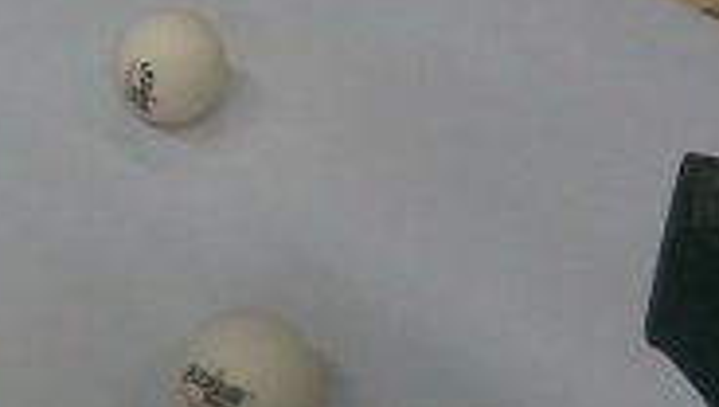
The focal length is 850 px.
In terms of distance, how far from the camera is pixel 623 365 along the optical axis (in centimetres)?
27.8

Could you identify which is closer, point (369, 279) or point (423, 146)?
point (369, 279)

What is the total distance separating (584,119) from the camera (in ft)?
1.096

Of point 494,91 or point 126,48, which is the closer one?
point 126,48

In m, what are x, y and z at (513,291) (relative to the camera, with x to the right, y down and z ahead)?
(0.047, 0.027, 0.286)

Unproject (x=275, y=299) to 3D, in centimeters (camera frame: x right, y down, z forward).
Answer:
(-2.7, 3.0, 26.9)

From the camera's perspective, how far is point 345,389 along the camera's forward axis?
25.7 centimetres

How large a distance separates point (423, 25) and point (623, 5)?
0.283 ft

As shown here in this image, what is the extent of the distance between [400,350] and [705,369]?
180mm

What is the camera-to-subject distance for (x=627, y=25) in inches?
14.47

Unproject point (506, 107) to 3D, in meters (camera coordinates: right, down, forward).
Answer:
(0.053, -0.036, 0.331)

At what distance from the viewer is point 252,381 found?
214mm

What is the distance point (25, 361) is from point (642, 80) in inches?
9.89

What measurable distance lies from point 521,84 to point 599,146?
0.037 m

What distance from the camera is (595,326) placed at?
0.284m

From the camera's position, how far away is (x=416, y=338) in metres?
0.270

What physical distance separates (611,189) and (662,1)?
0.109m

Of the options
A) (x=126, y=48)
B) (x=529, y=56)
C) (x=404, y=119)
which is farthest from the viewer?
(x=529, y=56)

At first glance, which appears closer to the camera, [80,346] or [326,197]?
[80,346]

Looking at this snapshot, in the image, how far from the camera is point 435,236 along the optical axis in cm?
29.3

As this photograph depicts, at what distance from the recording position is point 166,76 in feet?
0.894

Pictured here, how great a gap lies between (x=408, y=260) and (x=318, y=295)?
33mm

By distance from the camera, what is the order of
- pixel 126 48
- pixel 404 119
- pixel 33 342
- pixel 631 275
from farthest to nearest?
pixel 404 119 → pixel 631 275 → pixel 126 48 → pixel 33 342
